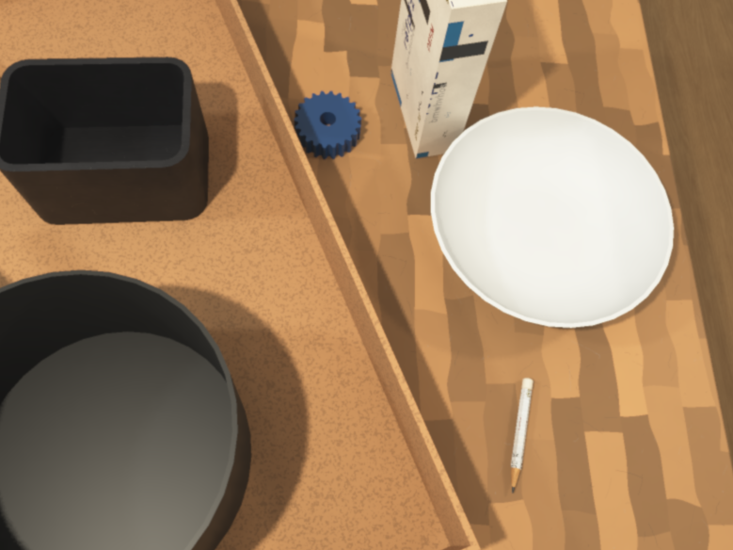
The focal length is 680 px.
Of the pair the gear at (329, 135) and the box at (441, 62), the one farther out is the gear.
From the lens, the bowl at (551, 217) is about 585 mm away.
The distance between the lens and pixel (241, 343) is 529 mm.
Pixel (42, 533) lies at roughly 467 mm from the camera.
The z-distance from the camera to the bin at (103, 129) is 588 mm.
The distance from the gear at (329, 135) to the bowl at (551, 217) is 202 mm.
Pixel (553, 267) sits 567 mm from the camera.
